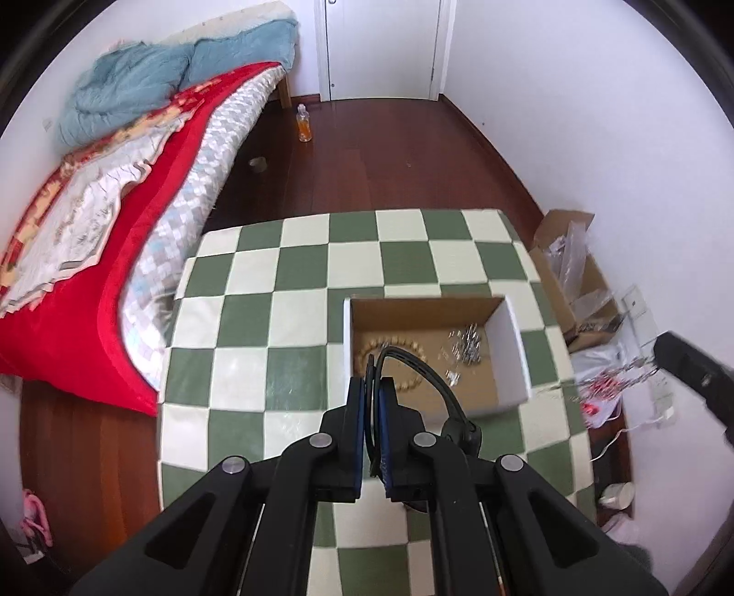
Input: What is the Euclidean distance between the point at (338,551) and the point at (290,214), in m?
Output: A string stretched from the point at (338,551) to the point at (290,214) would measure 1.135 meters.
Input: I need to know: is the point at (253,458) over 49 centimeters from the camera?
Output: No.
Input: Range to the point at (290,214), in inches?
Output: Seen from the camera, the point at (290,214) lies at a depth of 43.0 inches.
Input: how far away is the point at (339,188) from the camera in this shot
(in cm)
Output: Seen from the camera, the point at (339,188) lies at a depth of 117.8 centimeters.
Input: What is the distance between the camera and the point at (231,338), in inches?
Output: Seen from the camera, the point at (231,338) lies at a depth of 13.4 inches.
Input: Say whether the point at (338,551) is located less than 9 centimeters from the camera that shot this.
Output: No.
